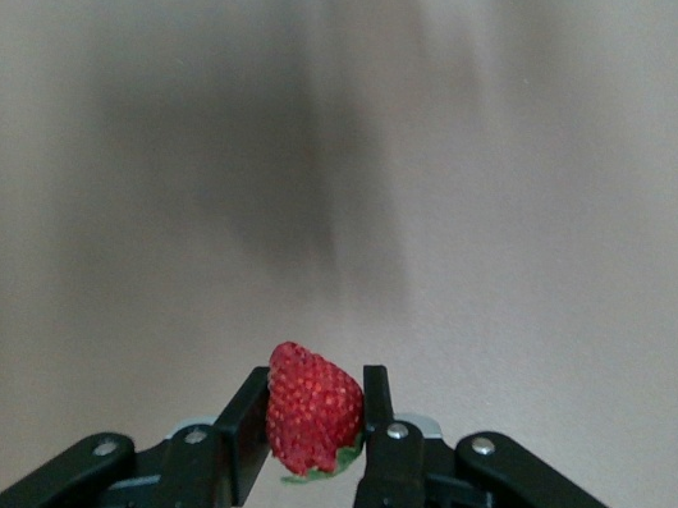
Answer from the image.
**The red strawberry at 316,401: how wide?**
Something like 26 millimetres.

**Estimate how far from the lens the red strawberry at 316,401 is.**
Approximately 126 millimetres.

